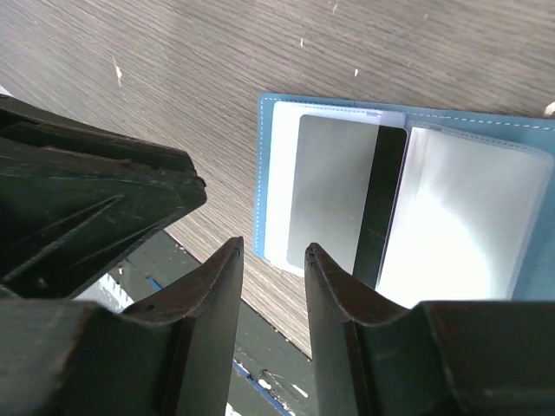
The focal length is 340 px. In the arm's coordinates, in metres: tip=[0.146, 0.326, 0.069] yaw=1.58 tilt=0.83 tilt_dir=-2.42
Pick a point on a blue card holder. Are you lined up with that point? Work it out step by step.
Blue card holder: pixel (534, 133)
Where the gripper would land, going straight down: (320, 223)
Error right in the image ≈ 0.085 m
Error up in the image ≈ 0.050 m
Image right, in the arm's axes = (cos(yaw), sin(yaw)) = (cos(1.58), sin(1.58)) = (-0.009, 1.000)
Image up, in the arm's axes = (-sin(yaw), cos(yaw)) = (-1.000, -0.009)
Move = error right · image right + error up · image up = 0.085 · (-0.009, 1.000) + 0.050 · (-1.000, -0.009) = (-0.051, 0.085) m
New position = tip + move = (0.146, 0.326) + (-0.051, 0.085) = (0.095, 0.411) m
Length of the move = √((-0.051)² + 0.085²) = 0.099 m
Lined up (within 0.02 m)? 0.099 ≥ 0.02, so no
